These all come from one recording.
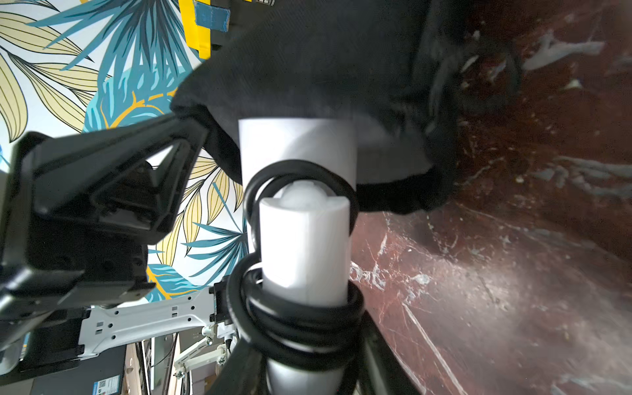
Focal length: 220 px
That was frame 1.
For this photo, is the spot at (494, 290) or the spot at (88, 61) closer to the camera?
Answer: spot at (494, 290)
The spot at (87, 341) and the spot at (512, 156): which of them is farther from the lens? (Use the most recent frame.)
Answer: spot at (87, 341)
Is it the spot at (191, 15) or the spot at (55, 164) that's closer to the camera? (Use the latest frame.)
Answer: spot at (55, 164)
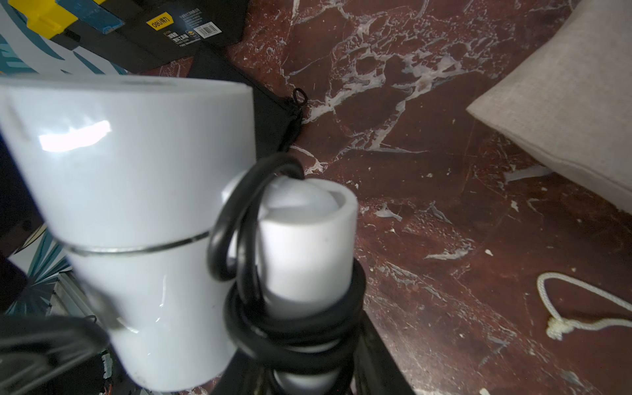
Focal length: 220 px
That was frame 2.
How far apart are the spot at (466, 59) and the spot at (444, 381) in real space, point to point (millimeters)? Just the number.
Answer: 267
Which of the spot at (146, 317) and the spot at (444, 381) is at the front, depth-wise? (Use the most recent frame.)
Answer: spot at (146, 317)
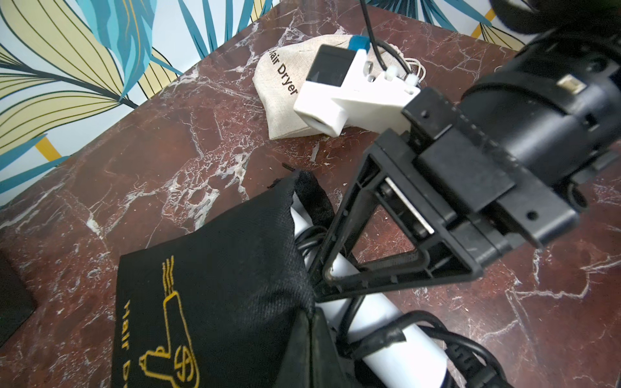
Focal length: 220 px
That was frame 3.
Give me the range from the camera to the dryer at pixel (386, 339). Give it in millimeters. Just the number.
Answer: 105
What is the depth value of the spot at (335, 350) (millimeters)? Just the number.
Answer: 70
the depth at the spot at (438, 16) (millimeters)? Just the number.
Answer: 472
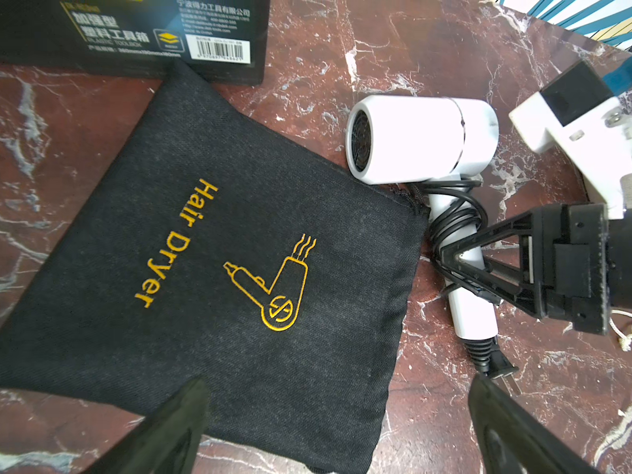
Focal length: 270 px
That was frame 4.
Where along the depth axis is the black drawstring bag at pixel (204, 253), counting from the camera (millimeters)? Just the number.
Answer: 197
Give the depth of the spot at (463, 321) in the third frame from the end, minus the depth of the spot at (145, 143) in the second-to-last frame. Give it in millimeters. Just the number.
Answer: -190
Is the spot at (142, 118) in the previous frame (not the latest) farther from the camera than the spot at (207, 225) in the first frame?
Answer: No
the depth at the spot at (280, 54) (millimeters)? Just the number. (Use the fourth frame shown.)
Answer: 260
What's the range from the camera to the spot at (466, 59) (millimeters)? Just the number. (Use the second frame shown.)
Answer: 209
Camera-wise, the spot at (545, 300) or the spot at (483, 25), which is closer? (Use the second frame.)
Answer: spot at (545, 300)
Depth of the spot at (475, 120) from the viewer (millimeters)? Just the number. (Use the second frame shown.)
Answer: 200
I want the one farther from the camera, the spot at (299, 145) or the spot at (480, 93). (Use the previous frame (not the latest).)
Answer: spot at (299, 145)
